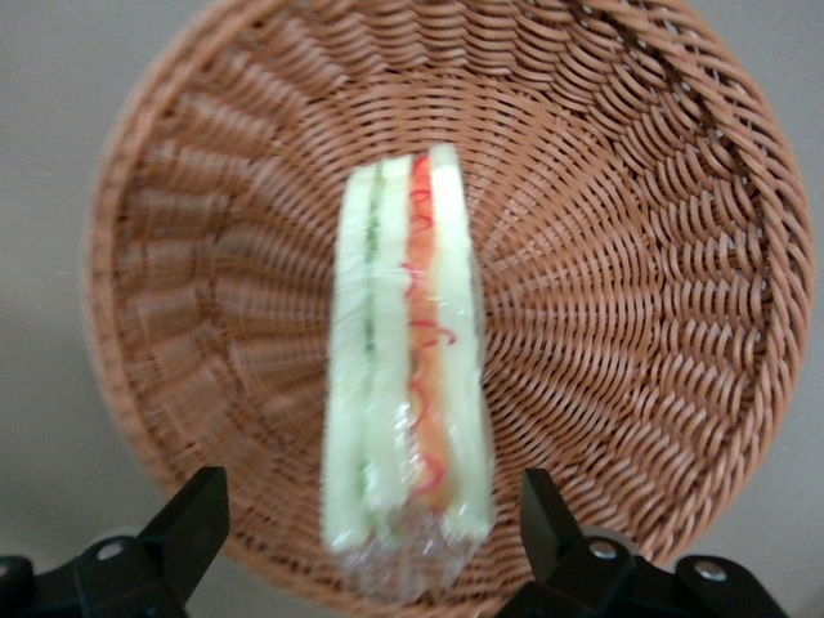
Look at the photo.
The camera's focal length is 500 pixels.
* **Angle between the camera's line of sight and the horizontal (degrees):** 76°
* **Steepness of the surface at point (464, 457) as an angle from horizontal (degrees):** 27°
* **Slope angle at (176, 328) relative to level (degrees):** 50°
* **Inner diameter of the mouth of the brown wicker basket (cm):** 28.0 cm
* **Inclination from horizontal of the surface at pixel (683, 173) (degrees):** 59°
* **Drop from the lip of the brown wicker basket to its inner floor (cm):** 4.3 cm
